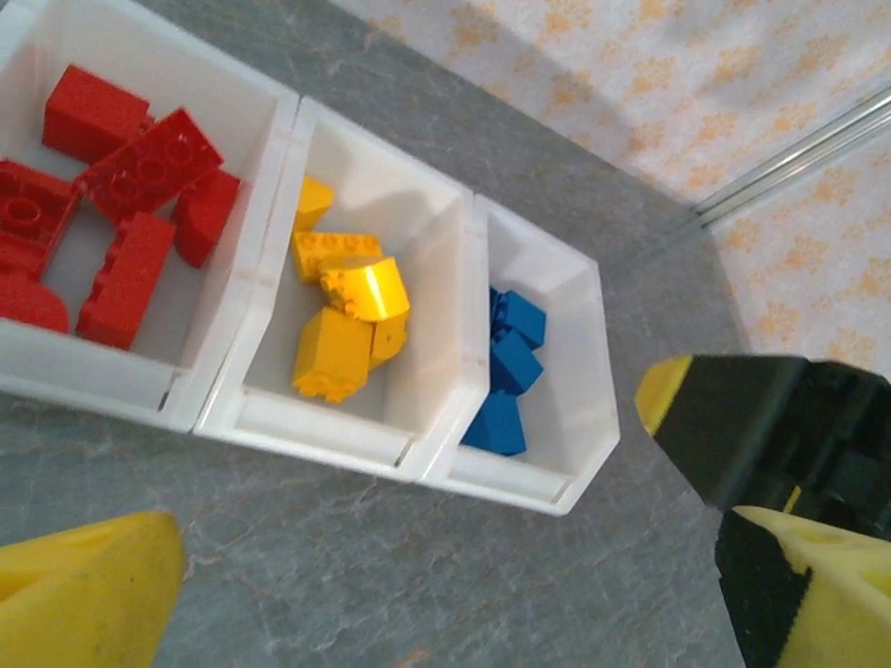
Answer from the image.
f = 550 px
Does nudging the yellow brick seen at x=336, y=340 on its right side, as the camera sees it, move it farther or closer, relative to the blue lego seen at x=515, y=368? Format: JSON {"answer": "farther"}
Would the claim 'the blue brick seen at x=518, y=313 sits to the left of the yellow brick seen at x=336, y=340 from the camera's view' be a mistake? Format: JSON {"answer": "yes"}
